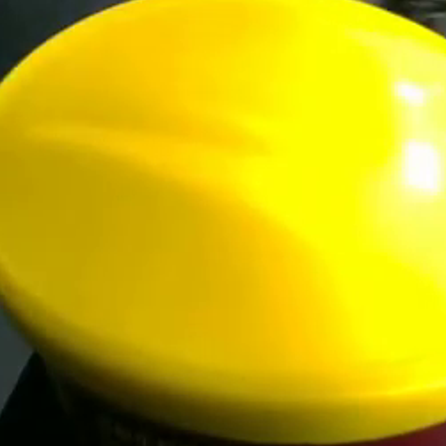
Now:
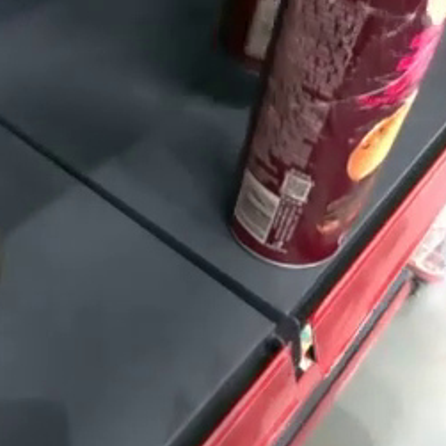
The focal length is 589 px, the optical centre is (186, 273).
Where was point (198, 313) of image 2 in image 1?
out of view
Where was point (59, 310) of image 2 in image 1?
out of view
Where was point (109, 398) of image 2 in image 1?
out of view
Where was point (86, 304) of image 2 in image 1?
out of view
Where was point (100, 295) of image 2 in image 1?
out of view
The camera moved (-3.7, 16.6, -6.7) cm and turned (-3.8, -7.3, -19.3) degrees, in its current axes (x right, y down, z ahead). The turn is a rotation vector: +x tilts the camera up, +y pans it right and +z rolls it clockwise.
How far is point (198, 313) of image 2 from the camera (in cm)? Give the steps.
Same point in image 1: out of view, so can't triangulate
Depth: about 28.5 cm
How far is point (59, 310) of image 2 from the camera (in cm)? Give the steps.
Same point in image 1: out of view, so can't triangulate
Depth: about 27.8 cm
